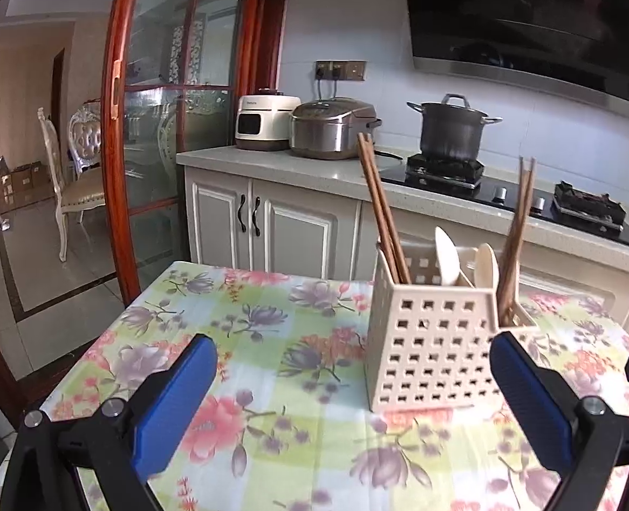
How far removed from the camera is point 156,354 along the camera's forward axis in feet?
1.15

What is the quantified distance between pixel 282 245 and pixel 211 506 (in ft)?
2.86

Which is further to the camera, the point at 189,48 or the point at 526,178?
the point at 189,48

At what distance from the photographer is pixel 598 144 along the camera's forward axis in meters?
0.82

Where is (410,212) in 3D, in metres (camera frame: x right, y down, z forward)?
(0.226, -0.101, 0.762)

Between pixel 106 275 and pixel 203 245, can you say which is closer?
pixel 203 245

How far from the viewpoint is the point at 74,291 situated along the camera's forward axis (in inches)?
66.62

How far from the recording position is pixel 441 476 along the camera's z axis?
223 millimetres

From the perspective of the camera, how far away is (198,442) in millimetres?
252

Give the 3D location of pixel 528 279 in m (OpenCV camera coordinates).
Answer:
(0.488, 0.060, 0.648)

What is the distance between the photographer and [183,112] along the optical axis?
130.7 centimetres

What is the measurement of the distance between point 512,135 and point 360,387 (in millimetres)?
1127

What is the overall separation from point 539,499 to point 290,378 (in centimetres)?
27.9

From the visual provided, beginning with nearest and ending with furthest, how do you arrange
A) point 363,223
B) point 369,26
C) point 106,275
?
point 363,223, point 369,26, point 106,275

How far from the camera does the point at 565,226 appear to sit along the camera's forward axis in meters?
0.60

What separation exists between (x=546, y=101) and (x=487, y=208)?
0.67 m

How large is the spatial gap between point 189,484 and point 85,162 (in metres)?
3.33

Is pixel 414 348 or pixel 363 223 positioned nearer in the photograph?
pixel 414 348

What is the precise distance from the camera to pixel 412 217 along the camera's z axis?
0.76 meters

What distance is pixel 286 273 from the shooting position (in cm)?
107.2

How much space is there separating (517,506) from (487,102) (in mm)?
1251

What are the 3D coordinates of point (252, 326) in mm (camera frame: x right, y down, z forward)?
(-80, 91, 417)

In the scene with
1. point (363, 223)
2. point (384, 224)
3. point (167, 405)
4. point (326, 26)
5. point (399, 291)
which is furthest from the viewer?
point (326, 26)
